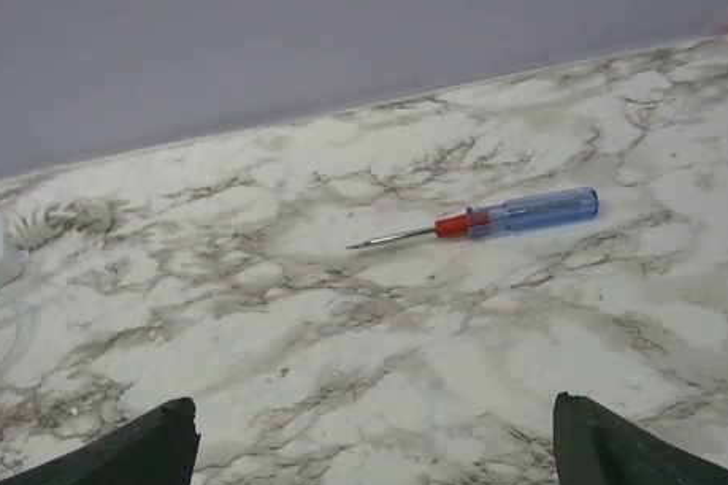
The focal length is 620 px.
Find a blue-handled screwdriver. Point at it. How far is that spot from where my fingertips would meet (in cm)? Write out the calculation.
Where the fingertips would meet: pixel (377, 412), depth ≈ 14.9 cm
Blue-handled screwdriver: pixel (522, 211), depth ≈ 46.1 cm
Ahead = object depth - fingertip depth = 46.1 - 14.9 = 31.2 cm
Right of the fingertips ≈ 9.6 cm
Down from the fingertips ≈ -10.8 cm
Total distance = √(ahead² + right² + down²) = √(31.2² + 9.6² + (-10.8)²) = 34.4 cm
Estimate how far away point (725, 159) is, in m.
0.457
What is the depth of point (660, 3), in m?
0.519
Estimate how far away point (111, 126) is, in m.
0.656
